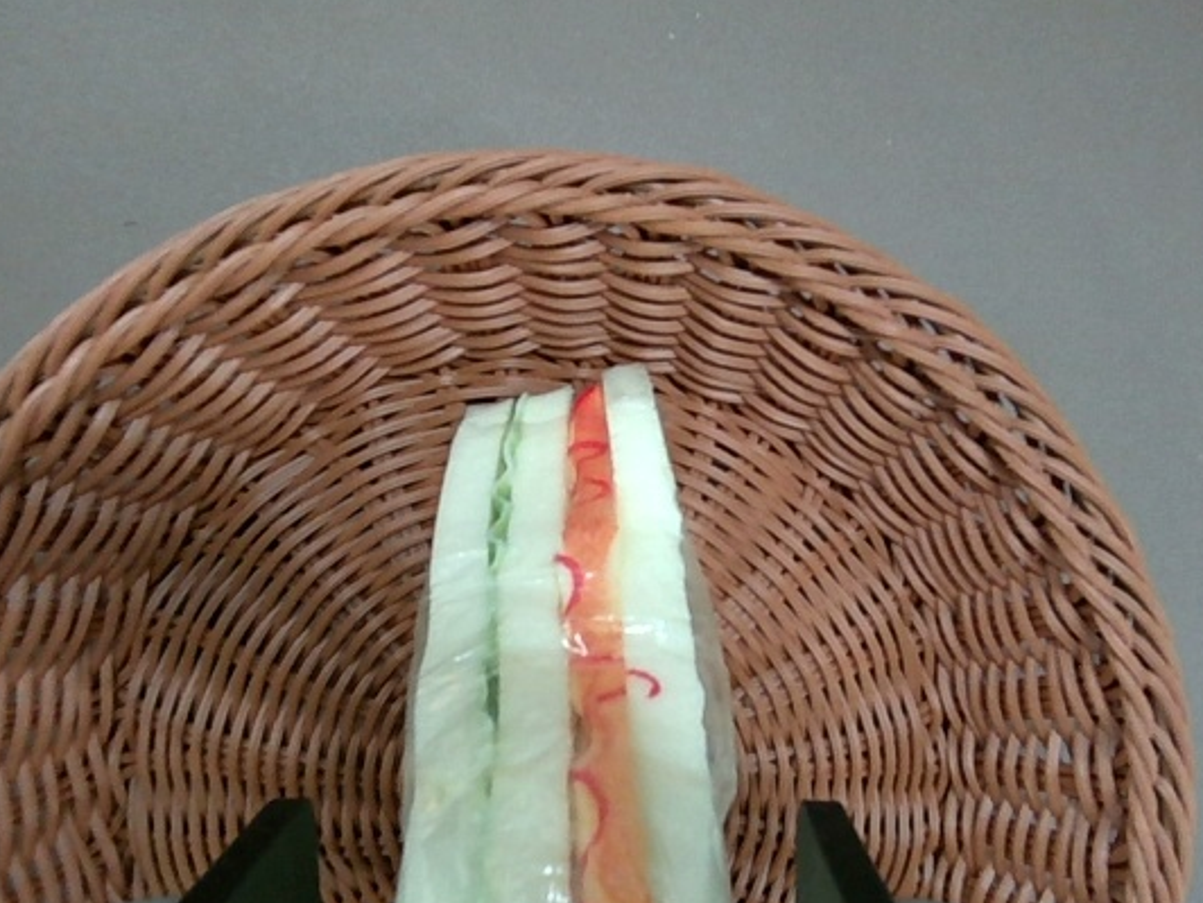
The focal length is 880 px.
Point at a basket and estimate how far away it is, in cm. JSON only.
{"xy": [168, 555], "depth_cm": 22.0}
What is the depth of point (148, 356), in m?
0.183
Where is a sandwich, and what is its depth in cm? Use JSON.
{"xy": [568, 745], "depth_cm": 13.9}
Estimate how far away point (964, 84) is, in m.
0.240
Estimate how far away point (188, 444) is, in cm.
20.6
